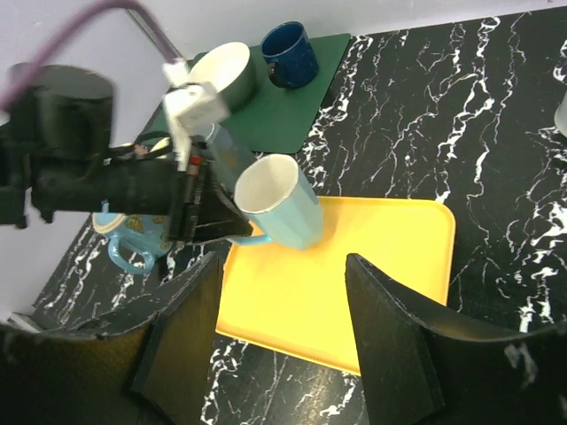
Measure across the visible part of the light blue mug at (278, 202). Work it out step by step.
Actual size ≈ 10.4 cm
Edge pixels: (275, 242), (283, 155)
Size in pixels = √((283 - 275)² + (242 - 155)²) = 87 px
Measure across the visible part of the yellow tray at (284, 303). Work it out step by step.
Actual size ≈ 22.2 cm
Edge pixels: (325, 365), (345, 198)
Size in pixels = √((345 - 325)² + (365 - 198)²) = 168 px
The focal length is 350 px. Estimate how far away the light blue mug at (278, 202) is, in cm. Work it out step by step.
Distance from the camera = focal length · actual size / size in pixels = 350 · 10.4 / 87 = 41.8 cm
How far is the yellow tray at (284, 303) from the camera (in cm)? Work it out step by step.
Distance from the camera = focal length · actual size / size in pixels = 350 · 22.2 / 168 = 46.2 cm
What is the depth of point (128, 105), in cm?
85.5
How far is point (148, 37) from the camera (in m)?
0.873
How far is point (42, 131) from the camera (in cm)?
25.4
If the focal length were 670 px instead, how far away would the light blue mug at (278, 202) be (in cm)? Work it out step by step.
Distance from the camera = focal length · actual size / size in pixels = 670 · 10.4 / 87 = 80.1 cm
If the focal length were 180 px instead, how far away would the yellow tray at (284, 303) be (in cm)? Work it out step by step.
Distance from the camera = focal length · actual size / size in pixels = 180 · 22.2 / 168 = 23.8 cm
